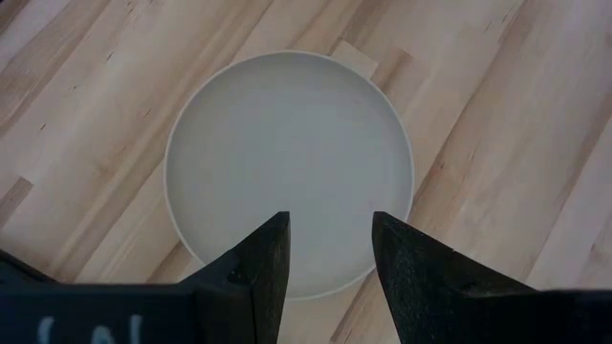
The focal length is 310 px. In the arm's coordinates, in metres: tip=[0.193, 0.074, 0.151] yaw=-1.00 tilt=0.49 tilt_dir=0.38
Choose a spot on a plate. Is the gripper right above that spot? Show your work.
Plate: pixel (290, 142)
Going straight down, the gripper lands at: (301, 222)
Error right in the picture ≈ -0.010 m
Error up in the picture ≈ 0.069 m
Picture right, in the arm's axes = (cos(yaw), sin(yaw)) = (cos(-1.00), sin(-1.00)) = (0.540, -0.841)
Picture up, in the arm's axes = (-sin(yaw), cos(yaw)) = (0.841, 0.540)
Move = error right × picture right + error up × picture up = -0.010 × (0.540, -0.841) + 0.069 × (0.841, 0.540) = (0.053, 0.046) m
Target = tip + move = (0.193, 0.074) + (0.053, 0.046) = (0.246, 0.120) m
Length of the move = √(0.053² + 0.046²) = 0.070 m
Lined up (within 0.02 m)? 0.070 ≥ 0.02, so no
